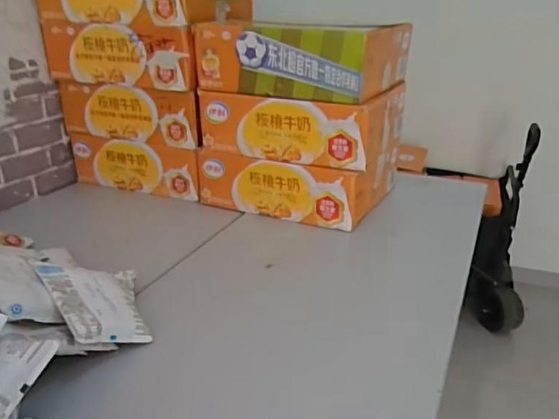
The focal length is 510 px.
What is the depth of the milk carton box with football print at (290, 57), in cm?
92.3
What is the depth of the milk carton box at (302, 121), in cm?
95.4
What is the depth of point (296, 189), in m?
0.945
